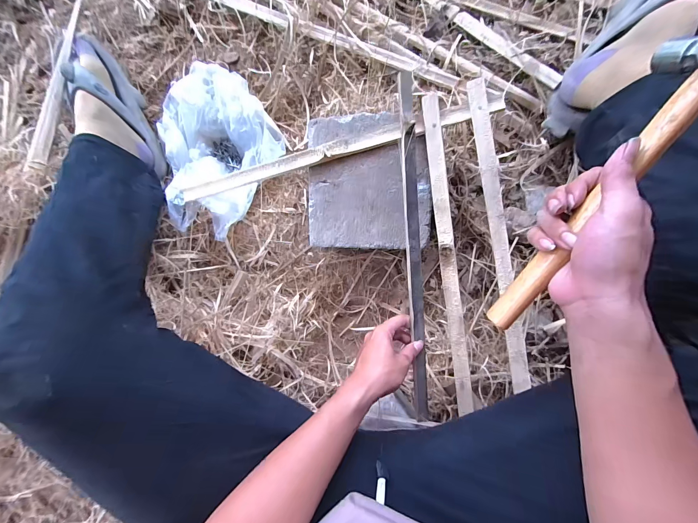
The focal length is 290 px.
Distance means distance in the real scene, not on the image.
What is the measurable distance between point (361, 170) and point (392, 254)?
0.171 metres

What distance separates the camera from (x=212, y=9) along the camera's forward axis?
0.535m

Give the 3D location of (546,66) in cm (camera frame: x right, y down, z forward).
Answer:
(31.3, -30.9, 46.6)

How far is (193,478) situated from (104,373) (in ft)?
0.467

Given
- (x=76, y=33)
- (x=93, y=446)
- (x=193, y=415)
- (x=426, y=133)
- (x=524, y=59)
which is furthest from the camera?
(x=76, y=33)

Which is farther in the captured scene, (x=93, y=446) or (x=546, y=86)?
(x=546, y=86)

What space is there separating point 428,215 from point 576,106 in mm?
260

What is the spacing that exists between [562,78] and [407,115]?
0.258 m

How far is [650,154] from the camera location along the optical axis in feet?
0.743

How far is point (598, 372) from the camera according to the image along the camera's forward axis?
0.760ft

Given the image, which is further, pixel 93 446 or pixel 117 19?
pixel 117 19

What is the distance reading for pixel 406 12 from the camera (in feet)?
1.654

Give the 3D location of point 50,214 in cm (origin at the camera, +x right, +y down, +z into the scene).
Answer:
(-38.7, -6.0, 38.2)

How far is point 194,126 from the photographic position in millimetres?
556

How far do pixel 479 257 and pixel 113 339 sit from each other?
52.3cm

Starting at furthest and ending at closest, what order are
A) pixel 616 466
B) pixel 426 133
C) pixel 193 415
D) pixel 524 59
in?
pixel 524 59 > pixel 426 133 > pixel 193 415 > pixel 616 466

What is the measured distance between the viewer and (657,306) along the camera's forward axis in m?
0.309

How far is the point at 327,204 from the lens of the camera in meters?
0.484

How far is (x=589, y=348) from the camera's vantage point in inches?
9.27

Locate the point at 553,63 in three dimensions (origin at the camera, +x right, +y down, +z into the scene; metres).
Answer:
(0.326, -0.316, 0.469)

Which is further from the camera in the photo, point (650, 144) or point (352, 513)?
point (352, 513)

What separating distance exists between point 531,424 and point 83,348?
1.537ft

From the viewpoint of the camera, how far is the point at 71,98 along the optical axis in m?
0.517
